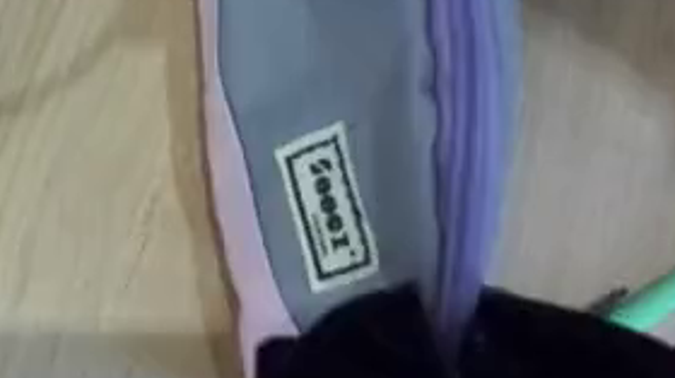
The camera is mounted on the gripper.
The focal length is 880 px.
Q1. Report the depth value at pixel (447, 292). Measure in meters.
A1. approx. 0.185 m

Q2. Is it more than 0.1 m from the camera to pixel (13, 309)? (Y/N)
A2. Y

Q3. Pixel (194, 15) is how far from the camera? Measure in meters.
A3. approx. 0.290 m

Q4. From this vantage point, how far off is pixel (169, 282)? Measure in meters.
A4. approx. 0.263 m

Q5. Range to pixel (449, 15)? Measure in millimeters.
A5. approx. 192 mm

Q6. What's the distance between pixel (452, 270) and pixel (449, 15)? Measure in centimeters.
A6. approx. 5.4 cm

